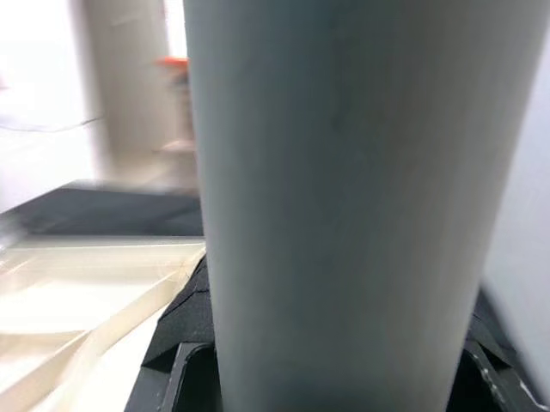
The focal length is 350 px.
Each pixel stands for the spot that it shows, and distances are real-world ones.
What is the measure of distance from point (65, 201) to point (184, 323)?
0.862m

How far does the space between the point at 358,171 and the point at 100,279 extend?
47.8cm

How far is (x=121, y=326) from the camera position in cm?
39.5

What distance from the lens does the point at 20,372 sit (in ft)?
1.046

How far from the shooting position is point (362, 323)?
2.05 inches

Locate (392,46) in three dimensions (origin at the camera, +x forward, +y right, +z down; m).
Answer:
(0.039, 0.013, -0.017)

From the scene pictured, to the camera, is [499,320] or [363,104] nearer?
[363,104]

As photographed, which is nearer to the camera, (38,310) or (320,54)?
(320,54)

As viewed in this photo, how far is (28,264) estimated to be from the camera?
1.486 feet

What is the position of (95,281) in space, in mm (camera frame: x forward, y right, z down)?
(444, -229, 109)

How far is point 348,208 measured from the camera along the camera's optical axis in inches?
1.80

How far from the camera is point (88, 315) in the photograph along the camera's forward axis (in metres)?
0.415

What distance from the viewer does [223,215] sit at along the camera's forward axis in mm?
53

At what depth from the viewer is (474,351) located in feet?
0.218

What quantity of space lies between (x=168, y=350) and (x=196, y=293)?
0.050 feet

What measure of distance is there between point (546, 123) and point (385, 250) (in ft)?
1.560

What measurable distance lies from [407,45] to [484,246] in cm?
3.3

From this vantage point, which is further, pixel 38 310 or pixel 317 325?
pixel 38 310

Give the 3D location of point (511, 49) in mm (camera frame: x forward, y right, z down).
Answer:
(40, 28, -17)

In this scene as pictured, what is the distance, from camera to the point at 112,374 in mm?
325
